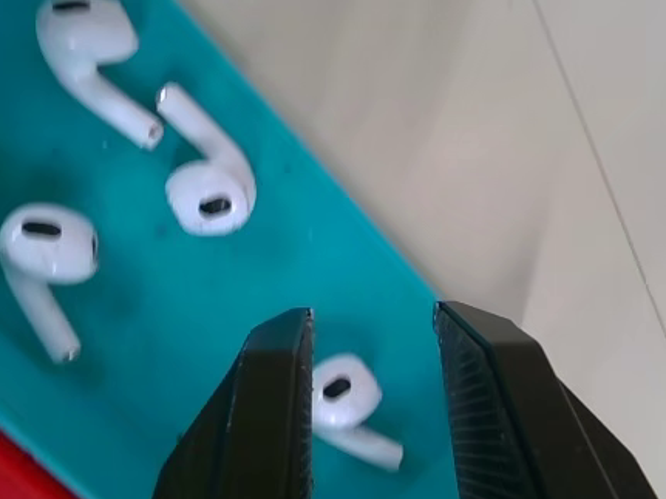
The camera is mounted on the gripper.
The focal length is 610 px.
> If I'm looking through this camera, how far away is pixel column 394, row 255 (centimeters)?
Roughly 16.2 centimeters.
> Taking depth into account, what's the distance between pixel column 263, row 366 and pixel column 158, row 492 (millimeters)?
Roughly 18 millimeters.
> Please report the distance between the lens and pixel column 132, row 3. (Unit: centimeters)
Roughly 14.2 centimeters.
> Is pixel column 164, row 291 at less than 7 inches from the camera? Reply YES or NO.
YES.
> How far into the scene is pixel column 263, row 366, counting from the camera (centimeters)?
Roughly 7.2 centimeters.
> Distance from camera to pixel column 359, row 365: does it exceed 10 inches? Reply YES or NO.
NO.
